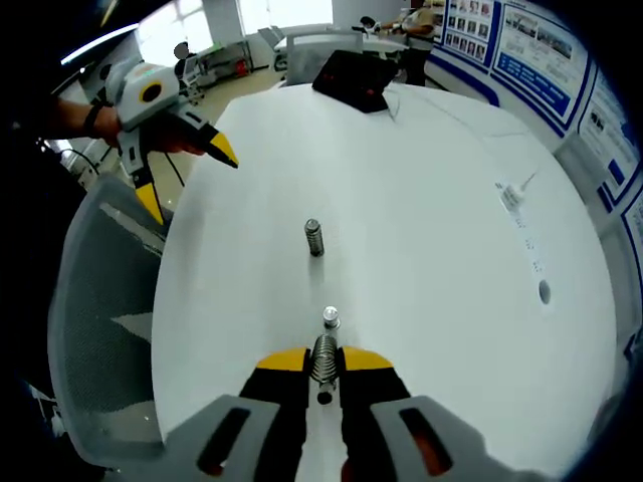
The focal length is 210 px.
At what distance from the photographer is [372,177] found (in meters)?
0.296

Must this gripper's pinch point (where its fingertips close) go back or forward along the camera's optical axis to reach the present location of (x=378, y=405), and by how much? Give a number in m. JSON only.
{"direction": "back", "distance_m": 0.072}

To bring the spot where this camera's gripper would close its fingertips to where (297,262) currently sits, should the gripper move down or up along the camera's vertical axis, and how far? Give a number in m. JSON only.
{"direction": "up", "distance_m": 0.046}

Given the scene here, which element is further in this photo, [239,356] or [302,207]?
[302,207]

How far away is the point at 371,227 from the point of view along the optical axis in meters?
0.256

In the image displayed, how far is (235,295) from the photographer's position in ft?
0.736

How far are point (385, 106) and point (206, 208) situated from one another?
0.434 meters

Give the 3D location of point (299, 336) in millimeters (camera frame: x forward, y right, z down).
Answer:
(202, -26, 90)

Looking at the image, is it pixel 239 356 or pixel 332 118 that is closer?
pixel 239 356

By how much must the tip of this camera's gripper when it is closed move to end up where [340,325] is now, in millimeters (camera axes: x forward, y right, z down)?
(80, 11, 17)

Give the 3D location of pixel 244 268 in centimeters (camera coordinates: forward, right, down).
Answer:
(23.9, -9.6, 2.4)

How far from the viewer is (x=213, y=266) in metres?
0.242

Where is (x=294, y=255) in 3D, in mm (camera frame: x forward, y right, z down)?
(244, -35, 8)

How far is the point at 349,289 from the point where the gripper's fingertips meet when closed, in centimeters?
10.1

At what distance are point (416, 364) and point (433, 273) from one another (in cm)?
10.5

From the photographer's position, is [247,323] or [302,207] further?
[302,207]

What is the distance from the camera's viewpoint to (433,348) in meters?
0.186

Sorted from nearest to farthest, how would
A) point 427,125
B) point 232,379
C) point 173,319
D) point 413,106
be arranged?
point 232,379 < point 173,319 < point 427,125 < point 413,106

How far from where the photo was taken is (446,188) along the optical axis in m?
0.283

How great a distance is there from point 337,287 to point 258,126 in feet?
1.262

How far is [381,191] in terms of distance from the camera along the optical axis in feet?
0.927

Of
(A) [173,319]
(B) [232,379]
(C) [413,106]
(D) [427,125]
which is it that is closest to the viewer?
(B) [232,379]

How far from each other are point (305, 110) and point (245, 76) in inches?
159.07

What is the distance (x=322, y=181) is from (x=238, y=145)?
210 millimetres

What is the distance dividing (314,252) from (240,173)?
202 millimetres

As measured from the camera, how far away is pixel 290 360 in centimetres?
8.6

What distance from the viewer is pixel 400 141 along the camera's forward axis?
0.339 metres
